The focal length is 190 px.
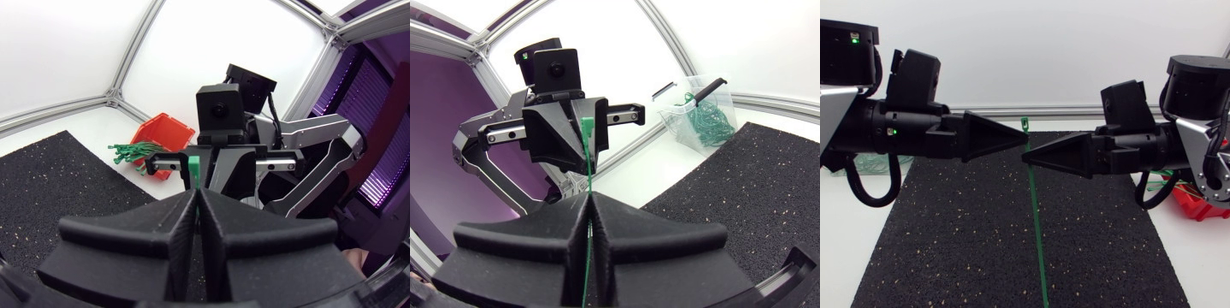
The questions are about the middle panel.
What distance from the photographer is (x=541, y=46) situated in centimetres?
19.0

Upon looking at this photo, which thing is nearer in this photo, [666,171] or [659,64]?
[666,171]

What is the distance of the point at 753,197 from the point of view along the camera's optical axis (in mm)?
295

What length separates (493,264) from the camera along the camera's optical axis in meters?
0.03

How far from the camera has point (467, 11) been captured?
0.36 metres

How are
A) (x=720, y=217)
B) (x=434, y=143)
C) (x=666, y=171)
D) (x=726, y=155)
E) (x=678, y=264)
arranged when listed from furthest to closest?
(x=434, y=143) → (x=666, y=171) → (x=726, y=155) → (x=720, y=217) → (x=678, y=264)

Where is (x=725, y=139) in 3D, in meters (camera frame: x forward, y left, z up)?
(0.487, -0.315, 0.038)

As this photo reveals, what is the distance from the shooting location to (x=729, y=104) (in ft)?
1.48

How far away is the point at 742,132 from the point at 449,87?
2905 millimetres

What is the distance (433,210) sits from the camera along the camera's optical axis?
2.959 ft

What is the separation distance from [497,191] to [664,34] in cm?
83.6

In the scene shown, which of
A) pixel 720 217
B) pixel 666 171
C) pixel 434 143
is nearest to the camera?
pixel 720 217

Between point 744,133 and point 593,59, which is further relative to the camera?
point 593,59

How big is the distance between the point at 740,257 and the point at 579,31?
864 mm

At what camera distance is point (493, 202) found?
166.2 cm

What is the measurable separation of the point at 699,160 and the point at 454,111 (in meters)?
2.49

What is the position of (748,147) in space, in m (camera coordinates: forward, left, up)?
(0.402, -0.336, 0.011)

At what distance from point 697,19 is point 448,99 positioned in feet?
8.44

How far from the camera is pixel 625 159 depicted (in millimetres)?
821

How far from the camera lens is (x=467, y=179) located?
145.6 cm

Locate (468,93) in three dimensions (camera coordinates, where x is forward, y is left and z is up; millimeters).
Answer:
(2097, 2073, 852)

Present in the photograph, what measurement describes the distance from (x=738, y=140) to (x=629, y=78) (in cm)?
50.6

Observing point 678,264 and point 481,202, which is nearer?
point 678,264
